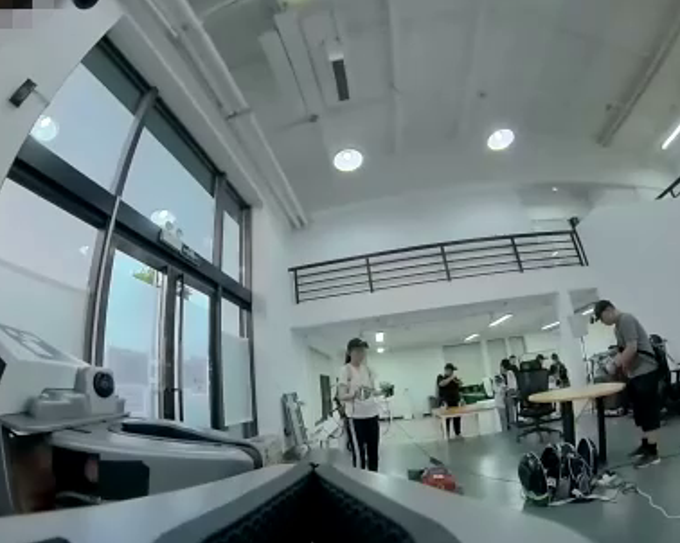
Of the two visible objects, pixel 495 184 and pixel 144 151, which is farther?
pixel 495 184

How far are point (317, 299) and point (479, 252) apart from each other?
360.2cm

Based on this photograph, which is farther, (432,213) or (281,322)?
(432,213)

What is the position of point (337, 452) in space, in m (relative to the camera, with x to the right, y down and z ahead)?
(0.004, 3.224, 4.181)

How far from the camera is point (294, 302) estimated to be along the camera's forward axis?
5.797 meters

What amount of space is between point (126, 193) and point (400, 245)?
16.468ft

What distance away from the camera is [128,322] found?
1959 millimetres

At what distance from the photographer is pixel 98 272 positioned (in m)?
1.710

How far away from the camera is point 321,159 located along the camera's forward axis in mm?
5578

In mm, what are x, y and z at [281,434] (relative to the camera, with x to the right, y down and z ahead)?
(-947, 2659, 3861)

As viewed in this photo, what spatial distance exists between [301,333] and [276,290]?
1.381 m

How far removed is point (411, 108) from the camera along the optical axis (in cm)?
492.8

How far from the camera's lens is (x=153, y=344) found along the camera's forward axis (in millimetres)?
2183

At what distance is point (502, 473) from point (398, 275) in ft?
13.350

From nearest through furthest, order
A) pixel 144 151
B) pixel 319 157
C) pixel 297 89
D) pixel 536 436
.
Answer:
pixel 144 151 < pixel 536 436 < pixel 297 89 < pixel 319 157

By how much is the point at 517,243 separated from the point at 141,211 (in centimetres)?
664.3

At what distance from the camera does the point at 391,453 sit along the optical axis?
3.730 m

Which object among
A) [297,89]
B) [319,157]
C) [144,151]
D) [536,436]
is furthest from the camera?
[319,157]

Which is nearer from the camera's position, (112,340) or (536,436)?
(112,340)

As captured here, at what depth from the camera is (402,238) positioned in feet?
19.843

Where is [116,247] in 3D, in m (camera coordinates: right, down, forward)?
(-1.972, -0.311, 2.013)

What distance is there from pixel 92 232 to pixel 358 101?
4.586 metres

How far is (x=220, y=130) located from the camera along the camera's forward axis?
3.762 metres
